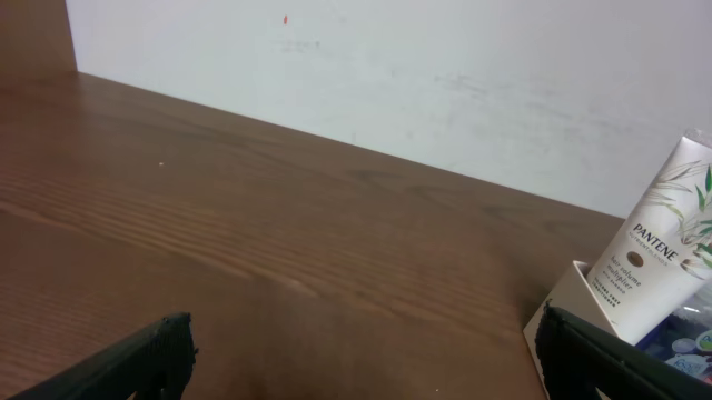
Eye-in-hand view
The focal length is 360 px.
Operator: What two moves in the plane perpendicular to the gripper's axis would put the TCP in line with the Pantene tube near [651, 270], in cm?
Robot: 18.8 centimeters to the right and 6.8 centimeters down
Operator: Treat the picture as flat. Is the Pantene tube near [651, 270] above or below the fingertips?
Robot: above
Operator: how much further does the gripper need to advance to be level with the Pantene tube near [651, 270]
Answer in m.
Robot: about 0.115 meters
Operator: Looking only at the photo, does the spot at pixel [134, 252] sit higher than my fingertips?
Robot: yes
